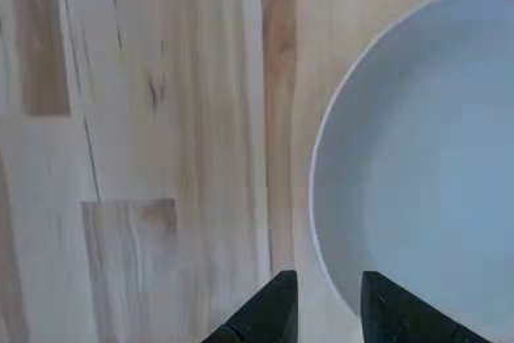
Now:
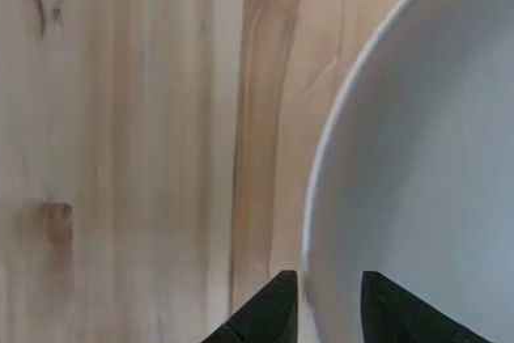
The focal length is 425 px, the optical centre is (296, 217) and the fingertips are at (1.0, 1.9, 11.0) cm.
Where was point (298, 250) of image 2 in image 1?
[308, 225]
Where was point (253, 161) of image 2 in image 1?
[276, 167]
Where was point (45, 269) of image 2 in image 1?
[162, 240]
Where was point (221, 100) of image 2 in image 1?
[255, 127]
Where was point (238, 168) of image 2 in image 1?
[268, 171]
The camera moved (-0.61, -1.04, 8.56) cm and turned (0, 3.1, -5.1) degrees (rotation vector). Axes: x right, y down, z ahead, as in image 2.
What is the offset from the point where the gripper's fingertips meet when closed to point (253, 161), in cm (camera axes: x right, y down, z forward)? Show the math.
Match in image 1: (276, 167)
Lens distortion: small
Without the rotation = (276, 167) rotated by (0, -3.1, 5.1) degrees = (257, 164)
Disparity in x = 257 - 253 = 4 px, too small to triangulate
Depth ≈ 12.7 cm
Right of the camera = (x - centre x) × depth / focal length = (253 - 296) × 12.7 / 425 = -1.3 cm
Down from the camera = (y - centre y) × depth / focal length = (161 - 217) × 12.7 / 425 = -1.7 cm
From the fingertips = (right, down, depth) - fingertips = (-1.3, -1.7, 12.7) - (1.0, 1.9, 11.0) = (-2.3, -3.6, 1.7) cm
Would the fingertips close on that exact spot? no
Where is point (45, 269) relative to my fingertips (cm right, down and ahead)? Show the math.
Match in image 1: (162, 240)
Lens distortion: small
Without the rotation = (162, 240) rotated by (0, -3.1, 5.1) degrees = (135, 227)
Disparity in x = 135 - 45 = 90 px
Pixels from centre = 135 - 296 = -161 px
Depth = (focal length × move right - pixels from centre × move ahead) / disparity = (425 × (-0.61) - (-161) × 8.56) / 90 = (-259.25 - (-1378.16)) / 90 = 1118.91 / 90 = 12.4 cm
Right of the camera = (x - centre x) × depth / focal length = (45 - 296) × 12.4 / 425 = -7.3 cm
Down from the camera = (y - centre y) × depth / focal length = (269 - 217) × 12.4 / 425 = 1.5 cm
From the fingertips = (right, down, depth) - fingertips = (-7.3, 1.5, 12.4) - (1.0, 1.9, 11.0) = (-8.3, -0.4, 1.4) cm
Would the fingertips close on that exact spot? no
